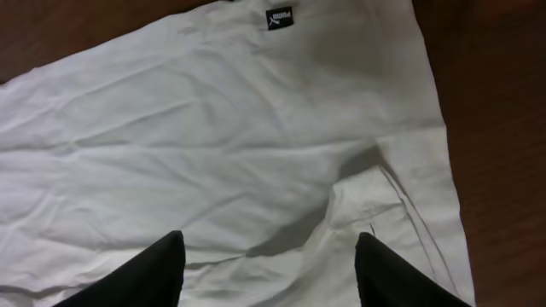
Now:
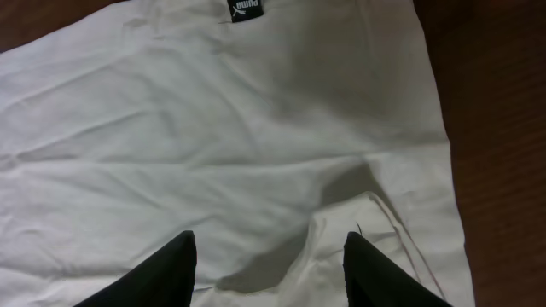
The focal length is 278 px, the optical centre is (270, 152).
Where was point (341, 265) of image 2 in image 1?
[355, 233]
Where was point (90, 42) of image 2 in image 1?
[146, 46]
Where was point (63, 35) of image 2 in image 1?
[124, 41]
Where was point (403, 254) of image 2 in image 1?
[408, 222]
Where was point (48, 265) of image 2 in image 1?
[94, 240]
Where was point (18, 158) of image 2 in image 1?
[76, 144]
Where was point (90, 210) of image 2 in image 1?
[136, 189]
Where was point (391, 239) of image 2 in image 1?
[398, 209]
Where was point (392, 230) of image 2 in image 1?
[398, 201]
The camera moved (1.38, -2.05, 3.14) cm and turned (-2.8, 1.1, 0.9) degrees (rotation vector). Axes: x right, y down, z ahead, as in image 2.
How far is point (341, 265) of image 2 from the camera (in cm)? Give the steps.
Same point in image 1: (355, 233)
Lens distortion: small
Without the rotation = (355, 233) rotated by (2.8, -1.1, -0.9) degrees = (349, 217)
Disparity in y = 217 − 265 = -48 px
Pixels from centre = 217 − 152 = 65 px
Depth = (focal length × move down − pixels from centre × move ahead) / disparity = (278 × (-2.05) − 65 × 3.14) / (-48) = (-569.9 − 204.1) / (-48) = -774 / (-48) = 16.1 cm
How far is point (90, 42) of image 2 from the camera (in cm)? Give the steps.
Same point in image 1: (146, 46)
Lens distortion: small
Without the rotation = (146, 46) rotated by (2.8, -1.1, -0.9) degrees = (135, 31)
Disparity in x = 135 − 90 = 45 px
Pixels from centre = 135 − 270 = -135 px
Depth = (focal length × move right − pixels from centre × move ahead) / disparity = (278 × 1.38 − (-135) × 3.14) / 45 = (383.64 − (-423.9)) / 45 = 807.54 / 45 = 17.9 cm
